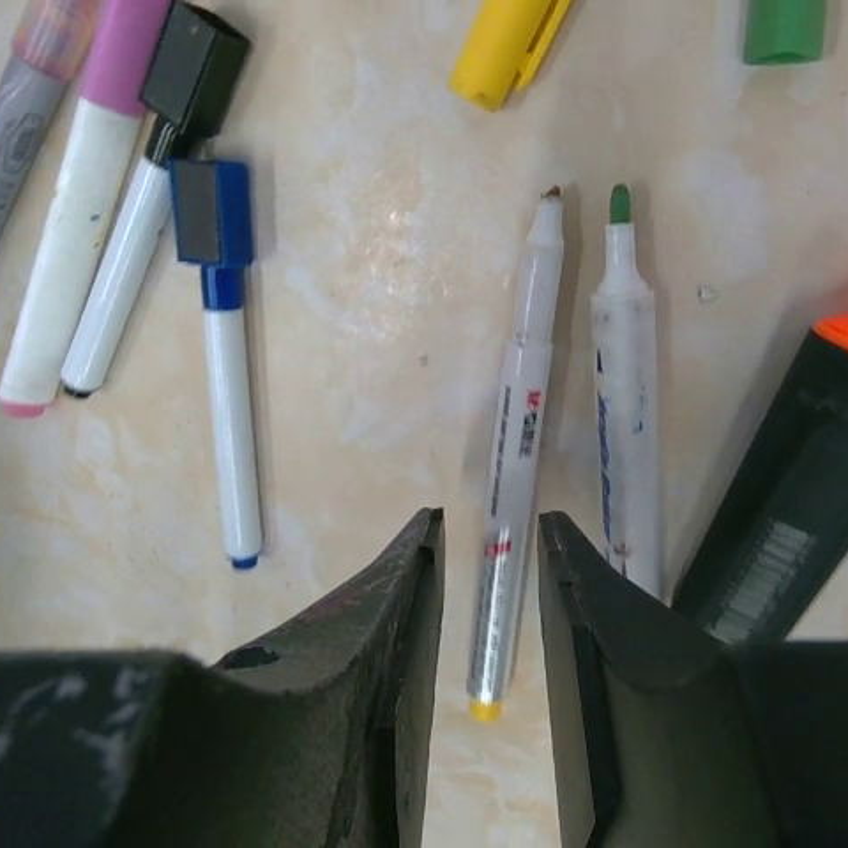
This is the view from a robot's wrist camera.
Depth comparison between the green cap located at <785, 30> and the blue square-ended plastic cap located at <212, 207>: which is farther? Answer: The blue square-ended plastic cap is more distant.
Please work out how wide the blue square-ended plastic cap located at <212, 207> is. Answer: My estimate is 1.6 centimetres.
